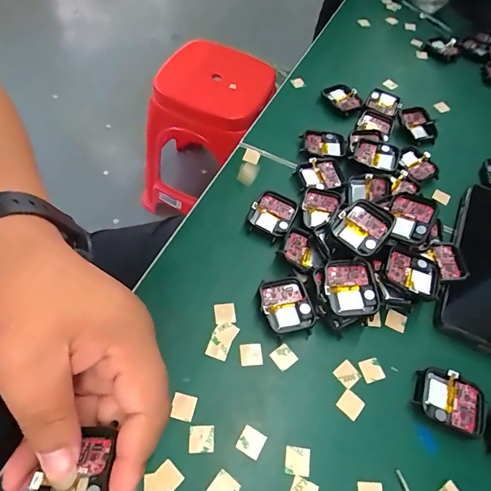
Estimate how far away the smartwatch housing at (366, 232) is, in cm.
29.1
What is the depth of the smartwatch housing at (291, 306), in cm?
28.8
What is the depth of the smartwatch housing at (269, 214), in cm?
33.2
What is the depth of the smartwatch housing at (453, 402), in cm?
26.1
